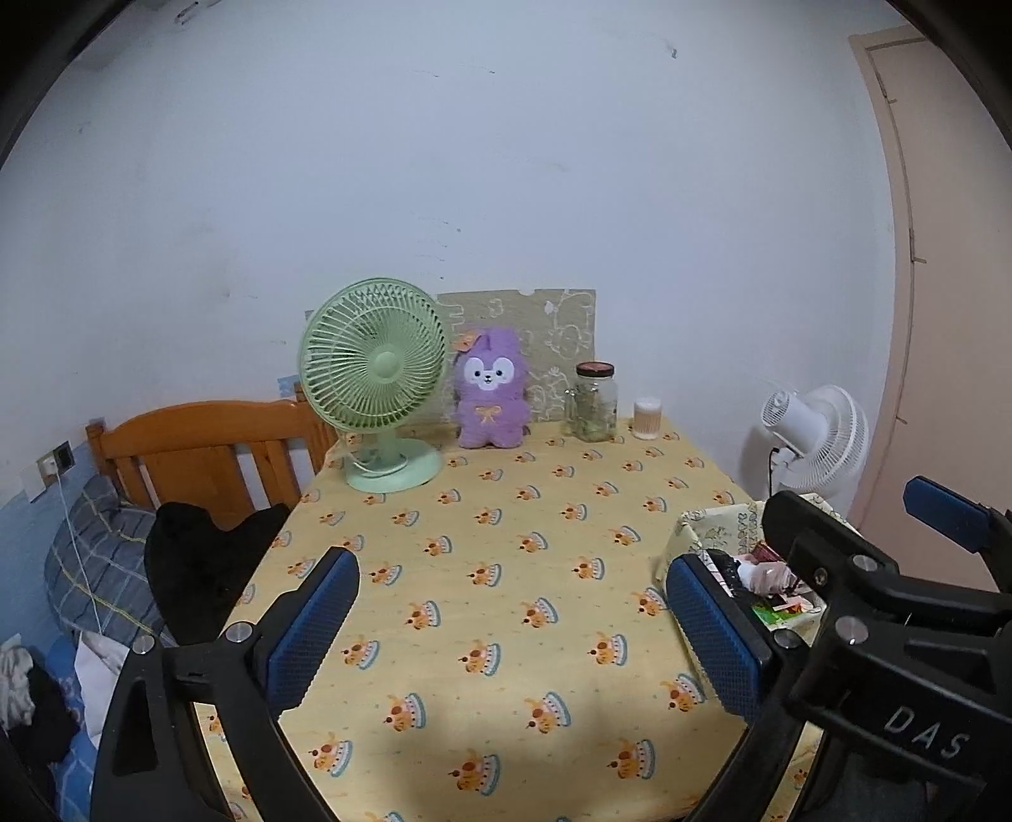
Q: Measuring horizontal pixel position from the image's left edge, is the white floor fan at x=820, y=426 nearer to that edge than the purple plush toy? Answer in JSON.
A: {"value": "no"}
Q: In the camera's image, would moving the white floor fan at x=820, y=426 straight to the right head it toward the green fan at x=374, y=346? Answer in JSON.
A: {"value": "no"}
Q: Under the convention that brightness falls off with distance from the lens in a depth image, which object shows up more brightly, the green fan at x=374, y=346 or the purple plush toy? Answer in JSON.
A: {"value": "the green fan"}
